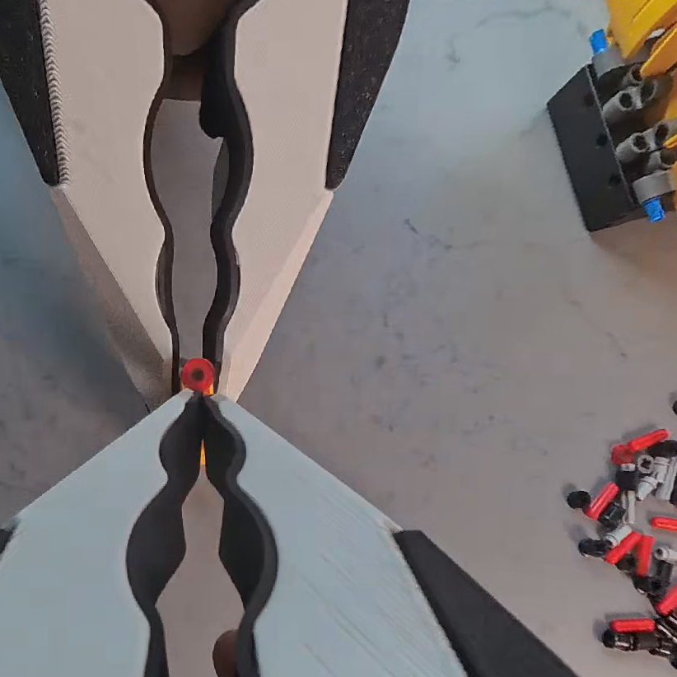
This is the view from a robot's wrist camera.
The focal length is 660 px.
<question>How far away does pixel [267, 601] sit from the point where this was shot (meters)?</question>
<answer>0.078 meters</answer>
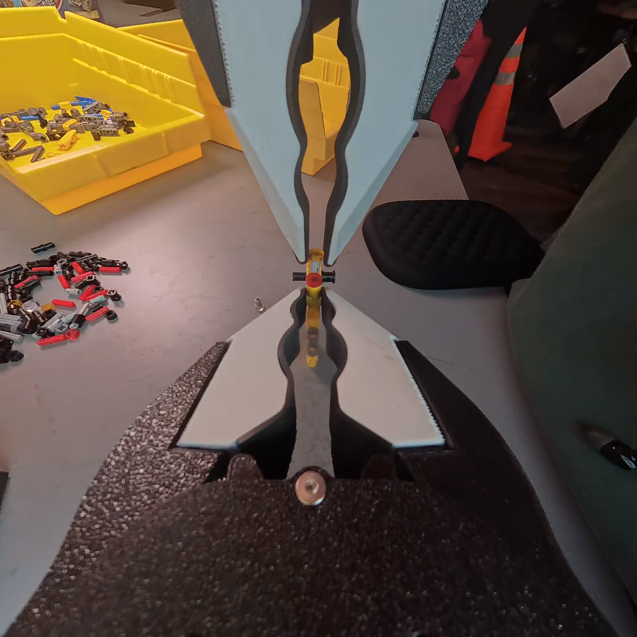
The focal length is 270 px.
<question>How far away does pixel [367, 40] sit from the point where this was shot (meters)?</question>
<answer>0.077 meters</answer>
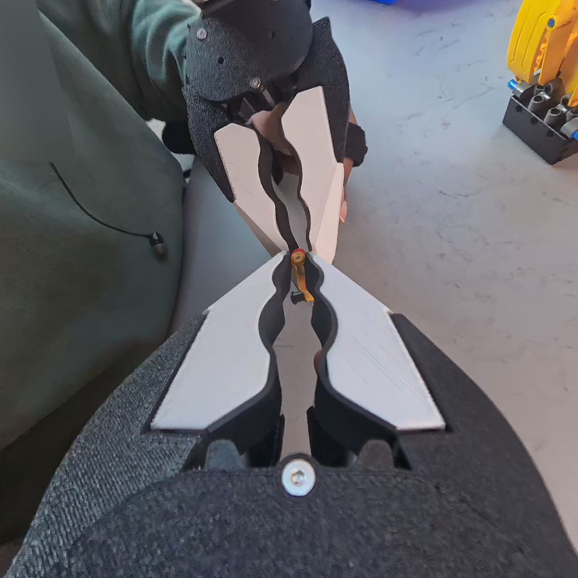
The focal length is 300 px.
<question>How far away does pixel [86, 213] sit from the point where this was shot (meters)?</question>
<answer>0.234 meters</answer>
